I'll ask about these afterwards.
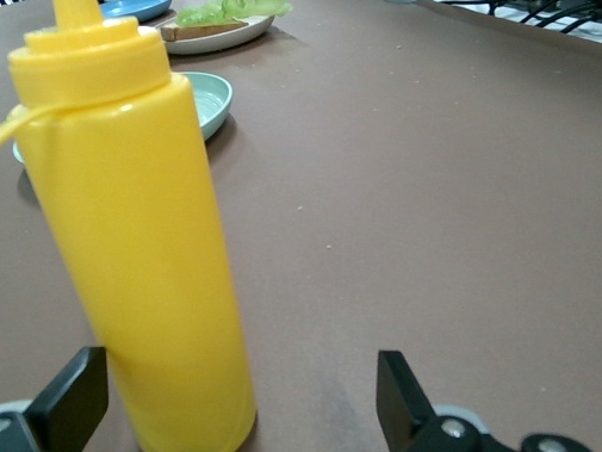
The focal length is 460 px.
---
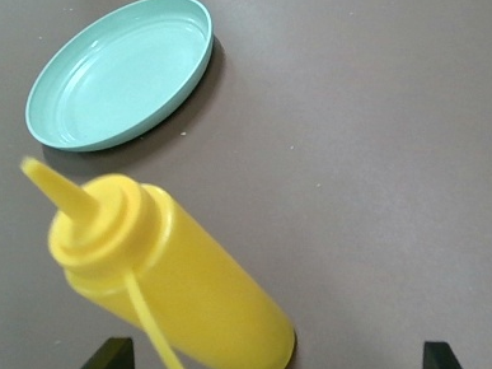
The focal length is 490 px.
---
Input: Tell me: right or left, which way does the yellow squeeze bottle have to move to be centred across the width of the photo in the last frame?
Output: right
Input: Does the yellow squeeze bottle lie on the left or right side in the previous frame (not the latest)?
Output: left
